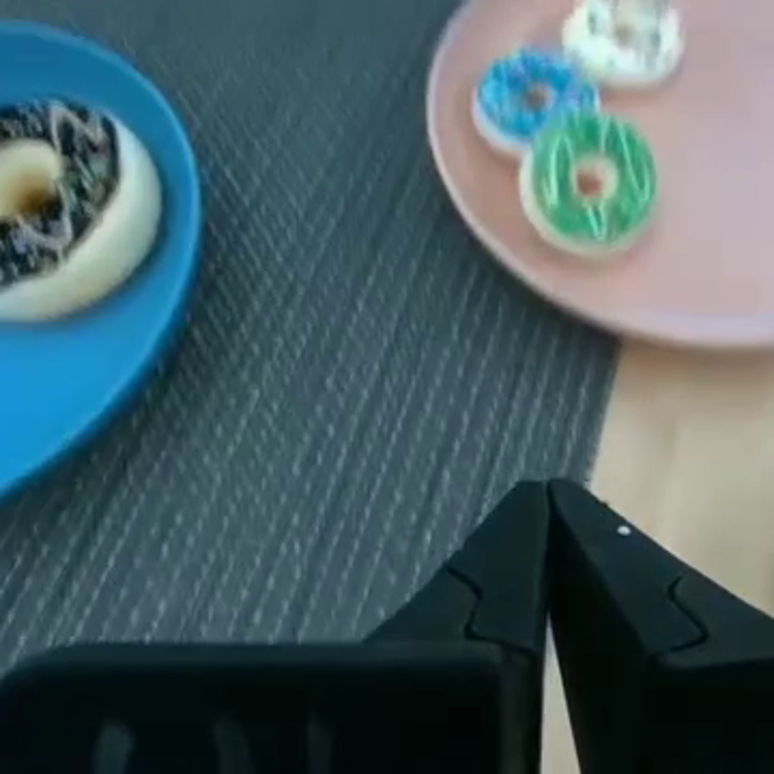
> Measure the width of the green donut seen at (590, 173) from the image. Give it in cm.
4.4 cm
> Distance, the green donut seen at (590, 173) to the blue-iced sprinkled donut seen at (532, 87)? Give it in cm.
4.4 cm
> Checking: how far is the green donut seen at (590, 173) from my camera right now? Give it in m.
0.231 m
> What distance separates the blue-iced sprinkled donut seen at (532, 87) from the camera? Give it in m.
0.248 m
